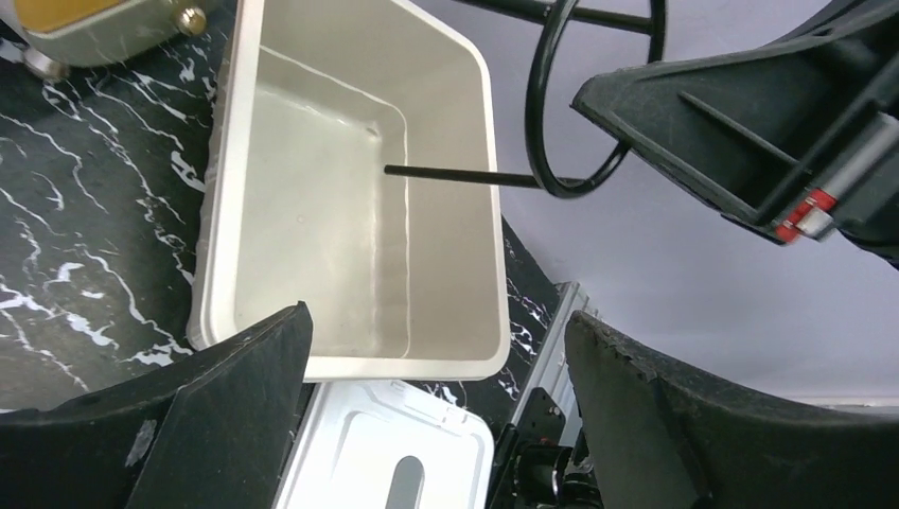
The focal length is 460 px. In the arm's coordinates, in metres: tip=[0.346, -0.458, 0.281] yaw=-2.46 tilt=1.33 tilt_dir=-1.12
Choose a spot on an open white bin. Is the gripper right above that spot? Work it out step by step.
Open white bin: at (403, 367)
Going straight down, the gripper lands at: (195, 377)
Error right in the image: about 0.073 m
Error up in the image: about 0.000 m
Image right, in the arm's axes = (cos(yaw), sin(yaw)) = (cos(-2.46), sin(-2.46)) = (-0.777, -0.630)
Image up, in the arm's axes = (-sin(yaw), cos(yaw)) = (0.630, -0.777)
Move = error right * image right + error up * image up = 0.073 * (-0.777, -0.630) + 0.000 * (0.630, -0.777) = (-0.057, -0.046) m
New position = tip + move = (0.346, -0.458) + (-0.057, -0.046) = (0.289, -0.504) m
Distance to move = sqrt((-0.057)^2 + (-0.046)^2) = 0.073 m
Lined up (within 0.02 m)? 0.073 >= 0.02, so no
